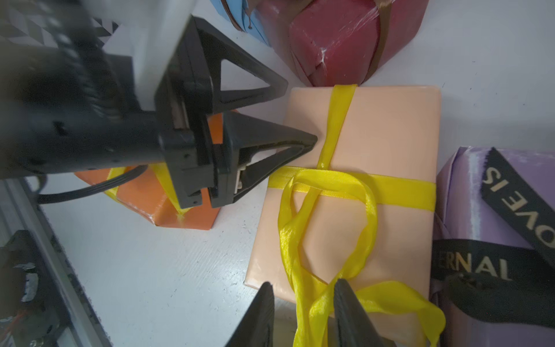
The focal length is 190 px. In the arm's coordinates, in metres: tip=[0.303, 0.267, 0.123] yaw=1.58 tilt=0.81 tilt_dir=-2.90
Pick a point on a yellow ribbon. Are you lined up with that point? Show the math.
Yellow ribbon: pixel (390, 297)
Where the gripper would land if it went straight down: (308, 279)
Gap right in the picture: about 0.050 m
Gap up in the picture: about -0.006 m
Picture right, in the arm's axes = (cos(yaw), sin(yaw)) = (cos(1.58), sin(1.58)) = (-0.009, 1.000)
Picture up, in the arm's axes = (-sin(yaw), cos(yaw)) = (-1.000, -0.009)
Move = gap right * picture right + gap up * picture up = 0.050 * (-0.009, 1.000) + (-0.006) * (-1.000, -0.009) = (0.006, 0.050) m
New position = tip + move = (0.303, 0.267) + (0.006, 0.050) = (0.309, 0.317) m
Distance to move = sqrt(0.006^2 + 0.050^2) = 0.050 m
Lined up (within 0.02 m)? 0.050 >= 0.02, so no
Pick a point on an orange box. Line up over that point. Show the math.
Orange box: pixel (141, 194)
Where the gripper would land if it went straight down: (308, 279)
Gap right in the picture: about -0.153 m
Gap up in the picture: about 0.061 m
Picture right, in the arm's axes = (cos(yaw), sin(yaw)) = (cos(1.58), sin(1.58)) = (-0.009, 1.000)
Picture up, in the arm's axes = (-sin(yaw), cos(yaw)) = (-1.000, -0.009)
Move = gap right * picture right + gap up * picture up = -0.153 * (-0.009, 1.000) + 0.061 * (-1.000, -0.009) = (-0.060, -0.154) m
New position = tip + move = (0.303, 0.267) + (-0.060, -0.154) = (0.243, 0.113) m
Distance to move = sqrt((-0.060)^2 + (-0.154)^2) = 0.165 m
Lined up before the move (within 0.02 m)? 0.165 >= 0.02, so no
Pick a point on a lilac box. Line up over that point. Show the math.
Lilac box: pixel (467, 219)
Where the gripper would land if it went straight down: (308, 279)
Gap right in the picture: about 0.098 m
Gap up in the picture: about 0.035 m
Picture right, in the arm's axes = (cos(yaw), sin(yaw)) = (cos(1.58), sin(1.58)) = (-0.009, 1.000)
Picture up, in the arm's axes = (-sin(yaw), cos(yaw)) = (-1.000, -0.009)
Move = gap right * picture right + gap up * picture up = 0.098 * (-0.009, 1.000) + 0.035 * (-1.000, -0.009) = (-0.036, 0.098) m
New position = tip + move = (0.303, 0.267) + (-0.036, 0.098) = (0.267, 0.365) m
Distance to move = sqrt((-0.036)^2 + 0.098^2) = 0.104 m
Lined up before the move (within 0.02 m)? 0.104 >= 0.02, so no
